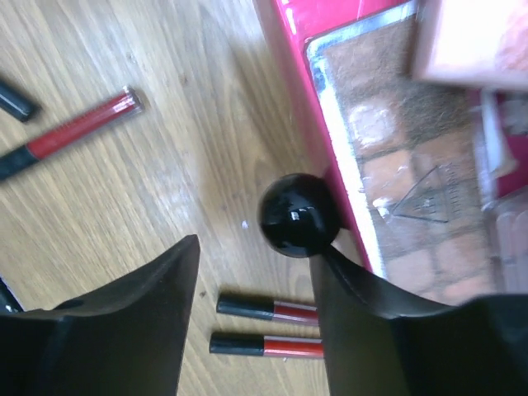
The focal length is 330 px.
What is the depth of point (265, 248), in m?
0.22
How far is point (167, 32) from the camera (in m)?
0.18
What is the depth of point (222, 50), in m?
0.18
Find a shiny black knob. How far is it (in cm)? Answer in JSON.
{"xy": [299, 222], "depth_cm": 12.1}
